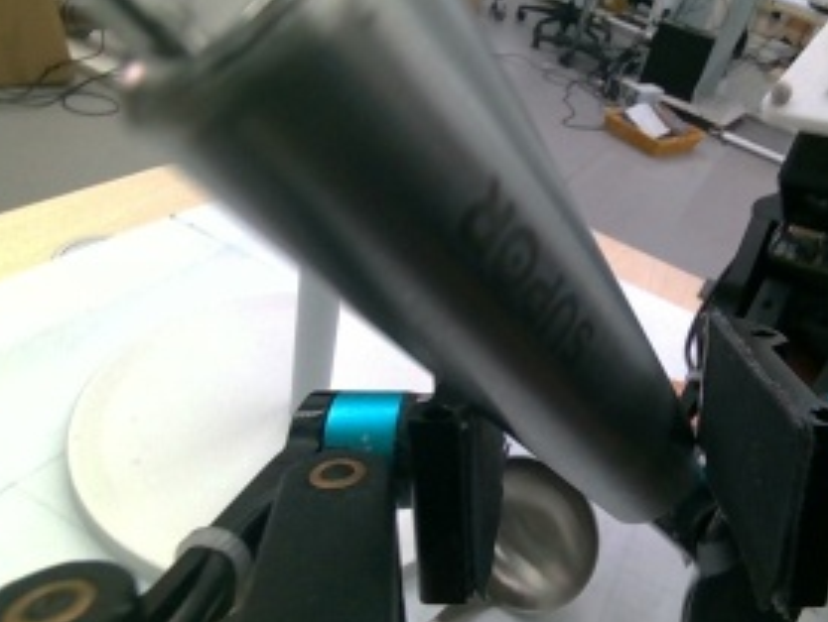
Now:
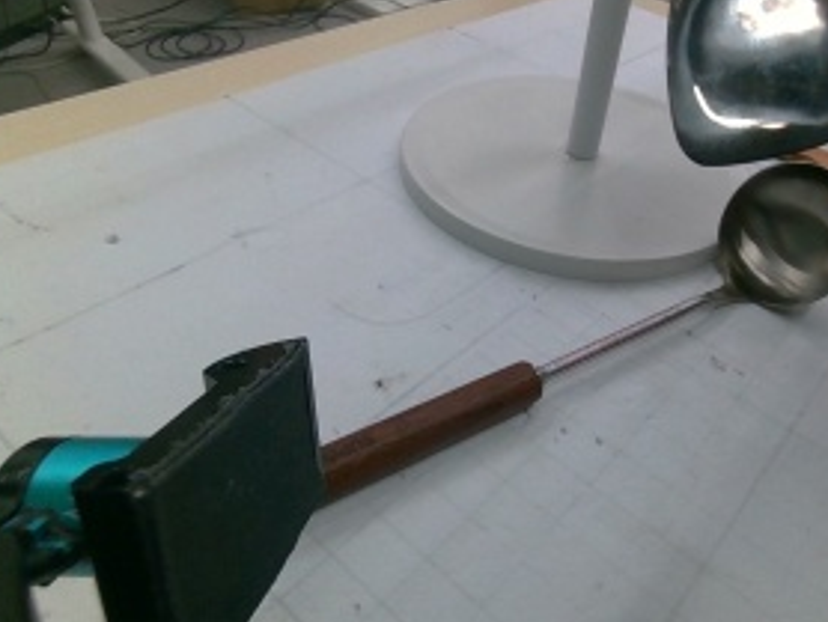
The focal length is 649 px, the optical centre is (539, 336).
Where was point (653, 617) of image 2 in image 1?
out of view
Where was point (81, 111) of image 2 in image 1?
out of view
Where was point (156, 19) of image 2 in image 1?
out of view
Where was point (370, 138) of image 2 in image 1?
[31, 406]
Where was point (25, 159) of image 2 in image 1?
out of view
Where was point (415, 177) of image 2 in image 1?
[78, 484]
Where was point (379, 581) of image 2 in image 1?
out of view
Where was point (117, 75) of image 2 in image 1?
out of view
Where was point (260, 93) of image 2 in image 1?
out of view
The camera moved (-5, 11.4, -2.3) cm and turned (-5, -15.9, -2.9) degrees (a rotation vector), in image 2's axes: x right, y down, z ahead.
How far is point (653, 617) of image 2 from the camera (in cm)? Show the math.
In image 1: out of view, so can't triangulate
Estimated depth ≈ 20.4 cm
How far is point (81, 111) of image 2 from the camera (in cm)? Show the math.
In image 1: out of view, so can't triangulate
Estimated depth ≈ 38.2 cm
